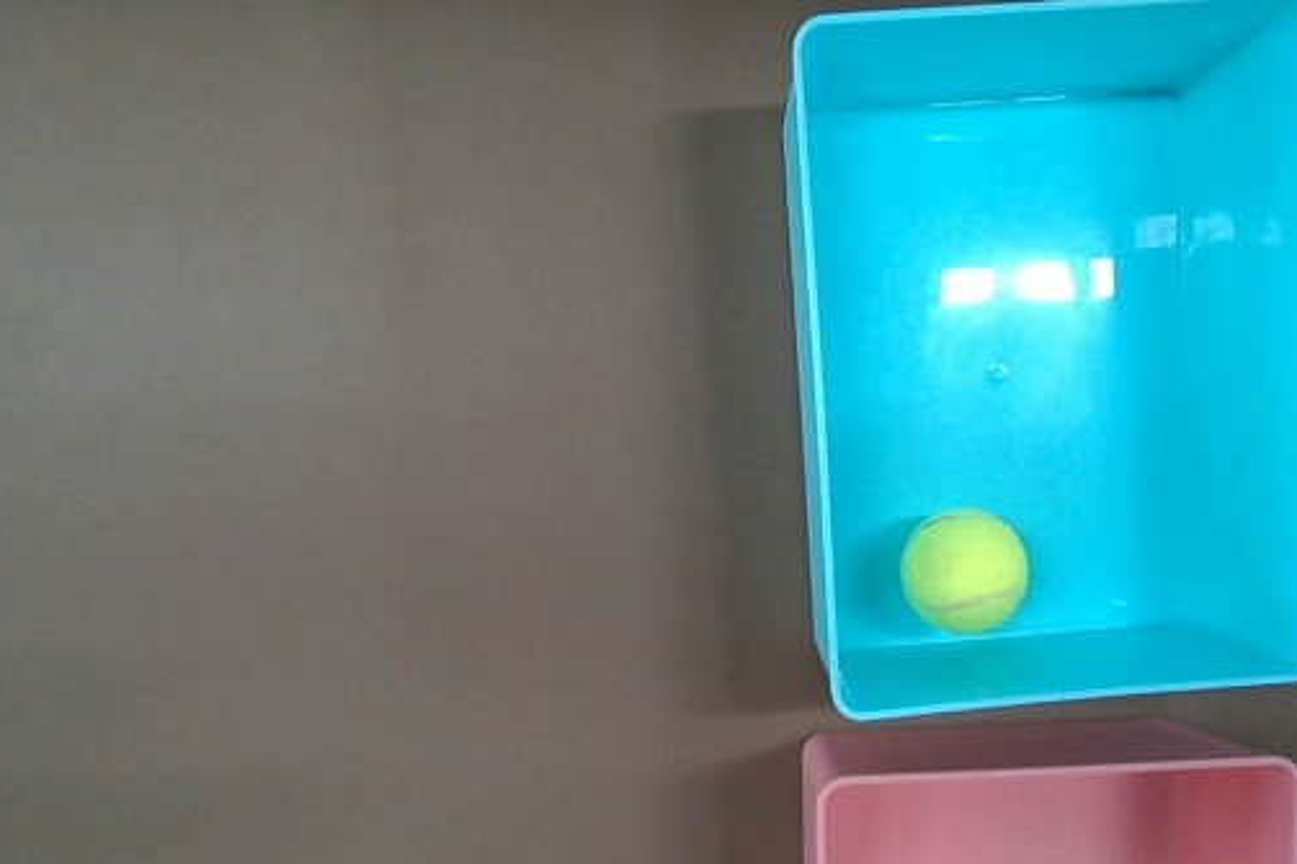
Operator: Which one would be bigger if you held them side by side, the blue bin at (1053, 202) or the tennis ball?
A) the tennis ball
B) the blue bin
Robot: B
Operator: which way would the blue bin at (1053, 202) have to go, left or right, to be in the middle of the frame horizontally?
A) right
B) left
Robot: B
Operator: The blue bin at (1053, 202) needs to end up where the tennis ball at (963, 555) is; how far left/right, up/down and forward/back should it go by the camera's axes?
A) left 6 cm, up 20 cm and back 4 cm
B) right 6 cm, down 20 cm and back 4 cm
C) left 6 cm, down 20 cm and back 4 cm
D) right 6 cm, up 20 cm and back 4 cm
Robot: C
